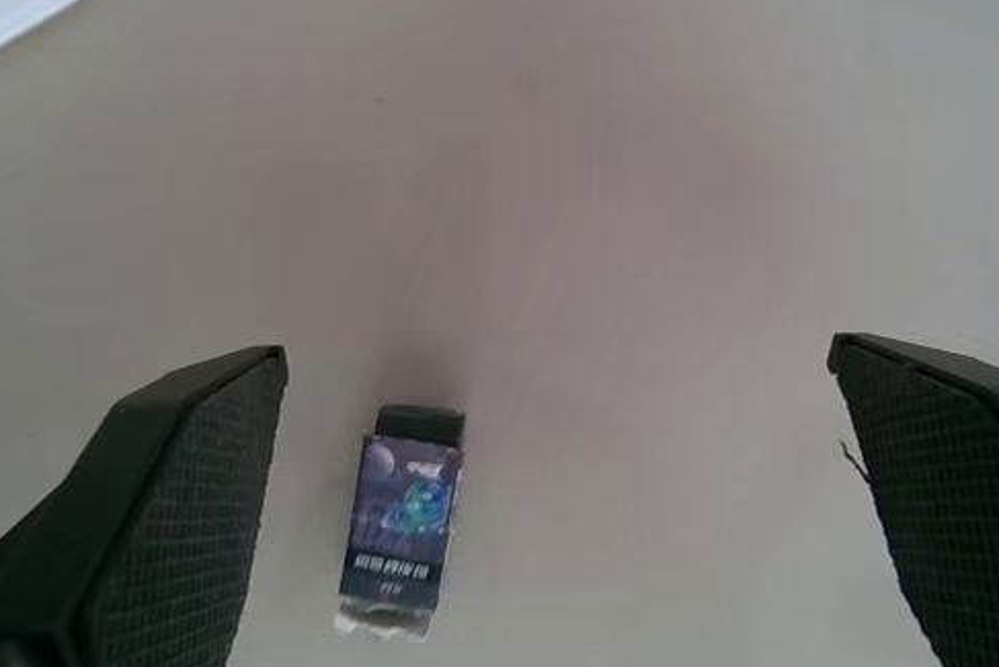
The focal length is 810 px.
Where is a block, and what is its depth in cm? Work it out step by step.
Location: (407, 524)
Endpoints: (381, 635), (420, 407)
Span in the image = sqrt((420 - 381)^2 + (635 - 407)^2) = 231 px
Real span: about 4.1 cm
Distance = focal length * real span / span in the image = 810 * 4.1 / 231 = 14.4 cm
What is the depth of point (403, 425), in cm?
14.9
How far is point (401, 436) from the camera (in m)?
0.15
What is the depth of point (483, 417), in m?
0.16
